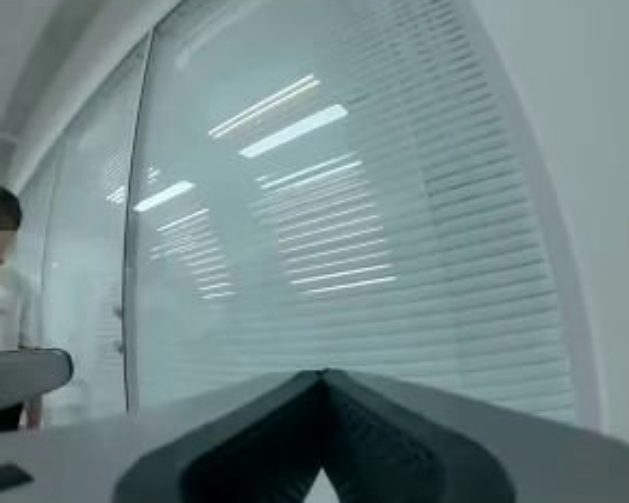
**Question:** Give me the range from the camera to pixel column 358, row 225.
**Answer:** roughly 0.557 meters

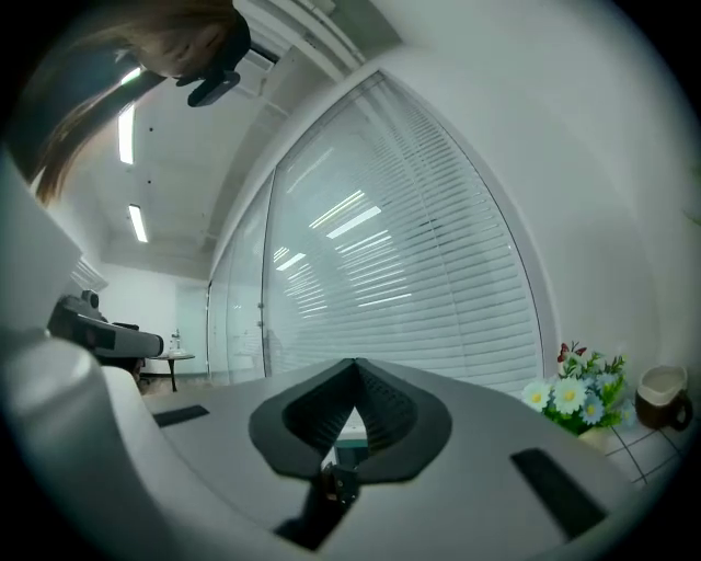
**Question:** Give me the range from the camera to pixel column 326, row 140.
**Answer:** roughly 0.750 meters

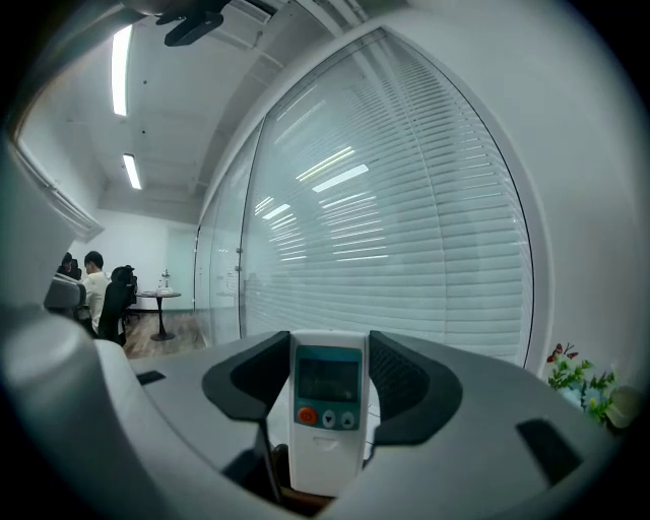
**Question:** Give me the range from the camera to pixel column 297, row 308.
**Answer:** roughly 0.478 meters

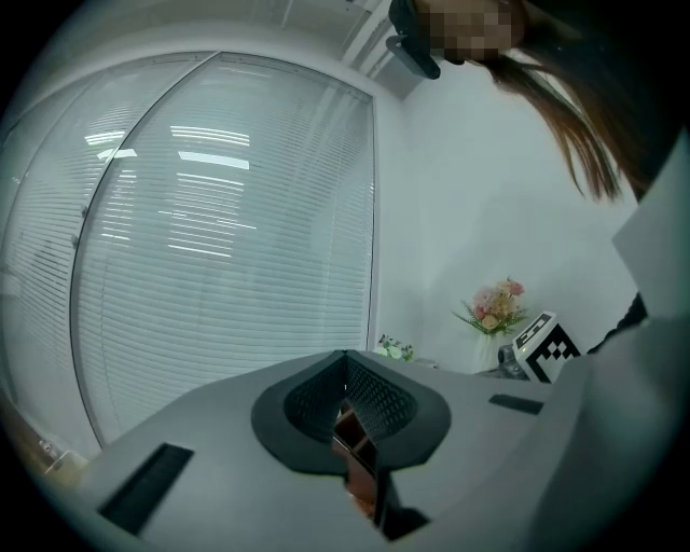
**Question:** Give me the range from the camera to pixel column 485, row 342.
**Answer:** roughly 0.349 meters

